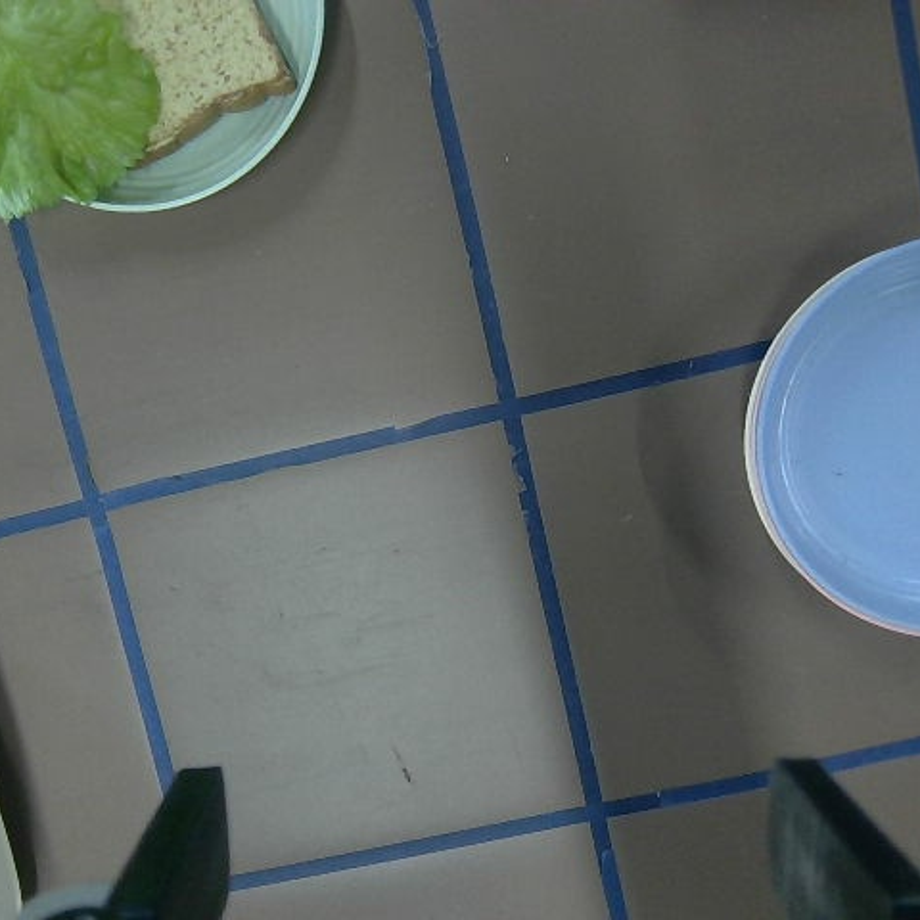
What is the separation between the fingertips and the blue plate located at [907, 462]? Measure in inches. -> 16.2
